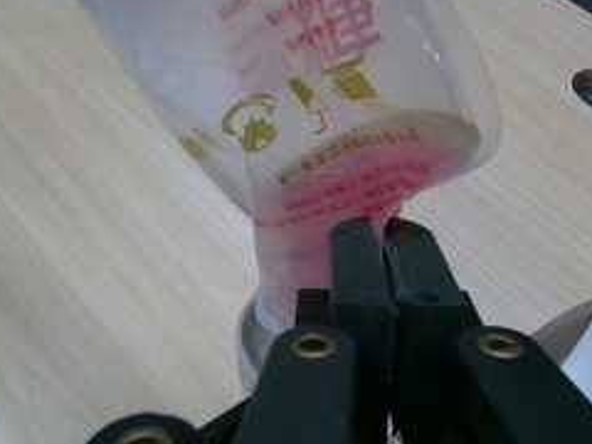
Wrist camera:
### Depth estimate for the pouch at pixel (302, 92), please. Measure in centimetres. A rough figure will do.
11 cm.

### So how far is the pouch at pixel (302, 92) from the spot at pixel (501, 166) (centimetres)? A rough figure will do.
31 cm.

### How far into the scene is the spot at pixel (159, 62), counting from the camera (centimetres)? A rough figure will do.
13 cm.

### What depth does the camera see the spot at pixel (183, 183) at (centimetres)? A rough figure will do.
36 cm.

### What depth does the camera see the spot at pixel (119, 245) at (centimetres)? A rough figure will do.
33 cm.

